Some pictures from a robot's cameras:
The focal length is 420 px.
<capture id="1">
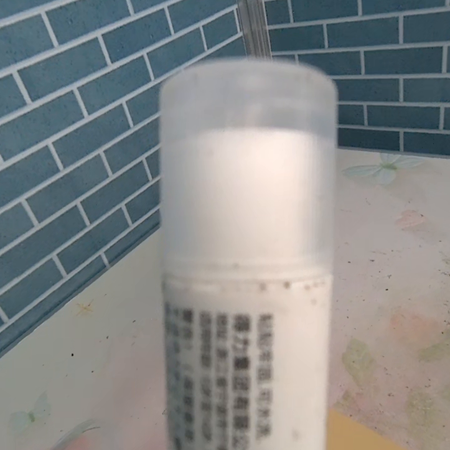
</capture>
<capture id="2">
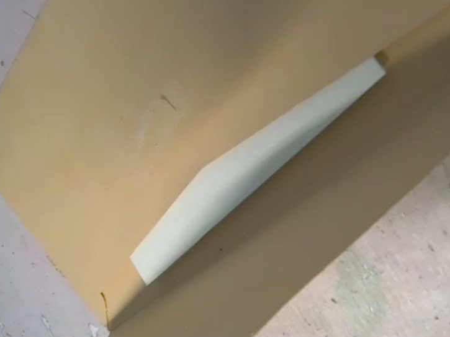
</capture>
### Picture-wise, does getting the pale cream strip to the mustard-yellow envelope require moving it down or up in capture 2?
Up.

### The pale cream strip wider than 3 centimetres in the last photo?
No.

